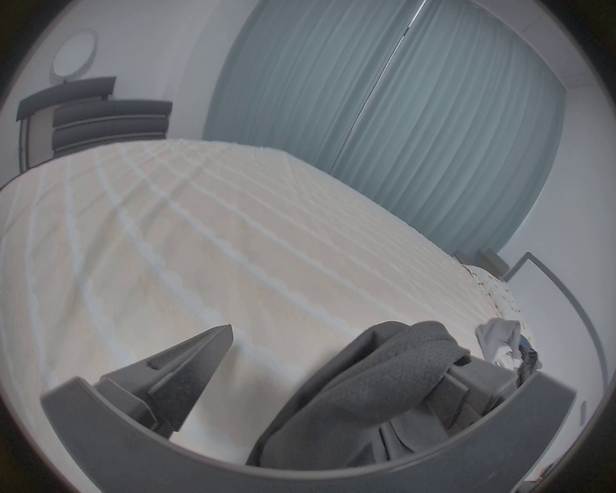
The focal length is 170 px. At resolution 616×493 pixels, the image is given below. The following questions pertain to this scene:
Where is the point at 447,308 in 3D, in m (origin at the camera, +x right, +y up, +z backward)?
(0.358, -0.159, -0.332)

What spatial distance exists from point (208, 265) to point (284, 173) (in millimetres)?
517

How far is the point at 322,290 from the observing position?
21.2 centimetres

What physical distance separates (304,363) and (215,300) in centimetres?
10.1

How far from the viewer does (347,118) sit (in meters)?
1.088

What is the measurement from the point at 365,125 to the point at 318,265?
1332mm

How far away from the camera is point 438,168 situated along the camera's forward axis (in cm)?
99.2

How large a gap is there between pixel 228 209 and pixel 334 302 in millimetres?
220

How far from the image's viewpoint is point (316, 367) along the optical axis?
132 millimetres

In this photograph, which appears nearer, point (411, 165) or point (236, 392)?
point (236, 392)

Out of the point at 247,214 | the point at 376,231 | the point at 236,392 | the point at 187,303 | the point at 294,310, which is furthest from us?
the point at 376,231

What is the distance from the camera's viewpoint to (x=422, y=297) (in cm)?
31.8

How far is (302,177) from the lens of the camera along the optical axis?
0.666m

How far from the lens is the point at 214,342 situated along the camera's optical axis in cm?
7.1

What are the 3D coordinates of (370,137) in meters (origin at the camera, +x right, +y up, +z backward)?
(0.484, 0.838, -1.096)

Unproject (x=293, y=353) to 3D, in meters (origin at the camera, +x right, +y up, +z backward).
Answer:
(-0.012, -0.098, -0.135)

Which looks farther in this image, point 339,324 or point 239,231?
point 239,231

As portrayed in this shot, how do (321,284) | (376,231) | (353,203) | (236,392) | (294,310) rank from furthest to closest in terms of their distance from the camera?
(353,203)
(376,231)
(321,284)
(294,310)
(236,392)

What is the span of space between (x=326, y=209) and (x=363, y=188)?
3.222ft

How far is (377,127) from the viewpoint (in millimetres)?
1043

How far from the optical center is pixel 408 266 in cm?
41.7

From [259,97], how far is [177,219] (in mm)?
1748

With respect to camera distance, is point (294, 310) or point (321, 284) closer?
point (294, 310)
